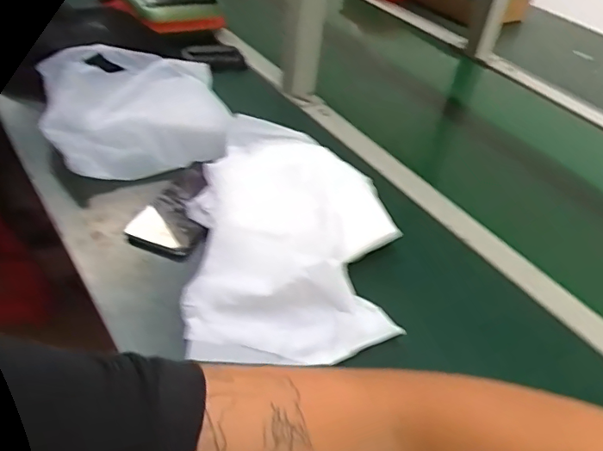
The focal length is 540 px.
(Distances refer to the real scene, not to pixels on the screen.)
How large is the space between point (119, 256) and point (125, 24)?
0.556 meters

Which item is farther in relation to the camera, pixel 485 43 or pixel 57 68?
pixel 485 43

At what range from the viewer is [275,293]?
1.709ft

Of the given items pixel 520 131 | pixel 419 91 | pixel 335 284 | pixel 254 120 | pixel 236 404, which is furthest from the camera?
pixel 419 91

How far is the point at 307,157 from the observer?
0.659 m

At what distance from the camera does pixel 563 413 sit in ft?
0.880

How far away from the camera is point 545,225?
1.116 metres

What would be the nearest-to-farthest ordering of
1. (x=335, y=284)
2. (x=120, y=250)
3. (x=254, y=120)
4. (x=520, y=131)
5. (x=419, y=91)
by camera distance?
(x=335, y=284) → (x=120, y=250) → (x=254, y=120) → (x=520, y=131) → (x=419, y=91)

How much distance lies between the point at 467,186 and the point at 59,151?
88.2cm

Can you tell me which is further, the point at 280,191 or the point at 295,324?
the point at 280,191

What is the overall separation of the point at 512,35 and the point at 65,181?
1032 millimetres

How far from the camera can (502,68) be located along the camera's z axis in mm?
1083

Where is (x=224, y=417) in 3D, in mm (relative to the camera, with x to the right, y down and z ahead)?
(-35, 86, 242)

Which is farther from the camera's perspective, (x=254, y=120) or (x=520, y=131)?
(x=520, y=131)

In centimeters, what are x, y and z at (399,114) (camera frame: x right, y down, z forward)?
(28.3, -32.0, 155.9)

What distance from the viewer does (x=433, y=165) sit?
132.5 cm

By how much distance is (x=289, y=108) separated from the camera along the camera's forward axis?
869 mm

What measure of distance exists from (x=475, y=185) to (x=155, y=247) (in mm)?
844

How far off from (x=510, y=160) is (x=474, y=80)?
184 mm

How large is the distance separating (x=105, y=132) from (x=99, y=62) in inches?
5.97

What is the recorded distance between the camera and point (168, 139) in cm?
69.3

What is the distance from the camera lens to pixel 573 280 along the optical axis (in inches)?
42.95

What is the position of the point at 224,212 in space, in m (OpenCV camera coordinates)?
(-0.086, -0.015, 0.603)
